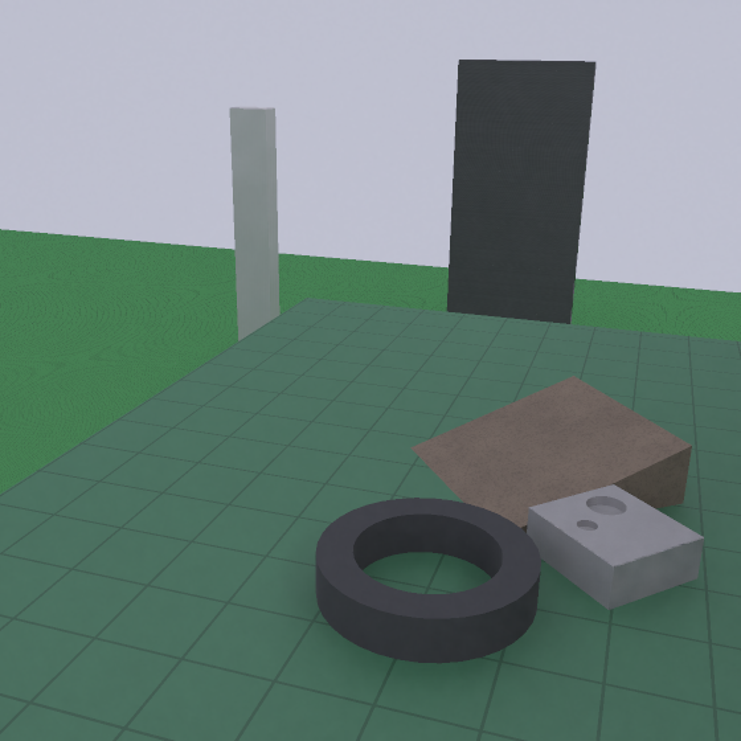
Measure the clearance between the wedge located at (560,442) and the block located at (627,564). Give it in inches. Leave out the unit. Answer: 0.2
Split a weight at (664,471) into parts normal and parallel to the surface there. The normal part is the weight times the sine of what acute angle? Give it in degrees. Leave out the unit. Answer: 0
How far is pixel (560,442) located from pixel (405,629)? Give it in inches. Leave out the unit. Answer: 8.7
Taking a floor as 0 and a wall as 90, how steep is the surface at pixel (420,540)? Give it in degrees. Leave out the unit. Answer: 90
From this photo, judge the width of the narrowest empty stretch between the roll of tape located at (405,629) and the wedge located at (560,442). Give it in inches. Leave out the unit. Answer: 0.5
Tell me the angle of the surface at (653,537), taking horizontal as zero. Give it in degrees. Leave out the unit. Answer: 0
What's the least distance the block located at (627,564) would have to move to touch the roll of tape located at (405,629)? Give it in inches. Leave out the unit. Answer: 0.7
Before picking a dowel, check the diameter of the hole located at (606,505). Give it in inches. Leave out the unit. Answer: 0.9
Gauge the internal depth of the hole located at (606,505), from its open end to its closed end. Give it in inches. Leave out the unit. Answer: 0.2
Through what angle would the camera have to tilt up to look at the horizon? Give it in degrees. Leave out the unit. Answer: 20
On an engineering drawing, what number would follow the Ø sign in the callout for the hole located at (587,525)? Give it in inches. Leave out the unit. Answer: 0.4
